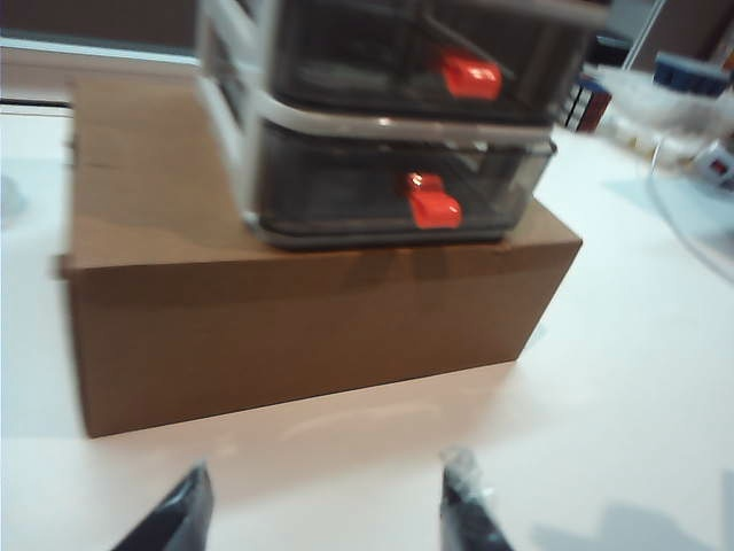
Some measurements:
<question>Which one is farther, camera-wise: the red handle at (x=431, y=207) or the spot at pixel (x=286, y=409)?</question>
<answer>the spot at pixel (x=286, y=409)</answer>
<question>How far is the spot at pixel (x=715, y=409) from me, looking through this camera?</question>
<answer>about 13.6 inches</answer>
<question>From where the camera is, is the spot at pixel (x=213, y=316) the more distant one compared to the spot at pixel (x=665, y=533)? Reply YES or NO.</question>
<answer>NO</answer>
